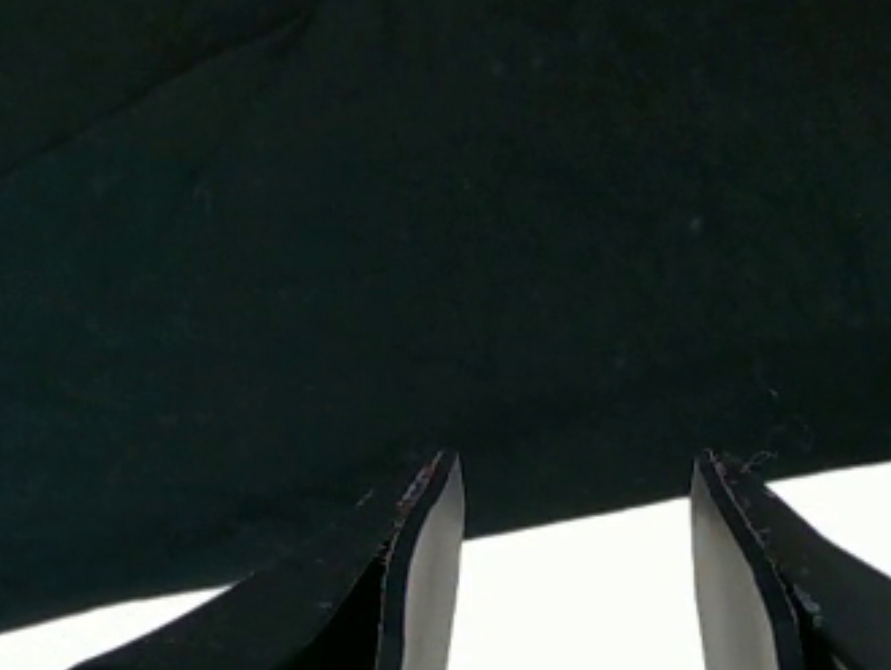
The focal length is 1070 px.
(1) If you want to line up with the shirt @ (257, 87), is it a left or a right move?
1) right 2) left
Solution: 2
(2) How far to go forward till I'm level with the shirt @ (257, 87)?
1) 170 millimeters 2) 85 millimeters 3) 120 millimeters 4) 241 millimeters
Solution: 3
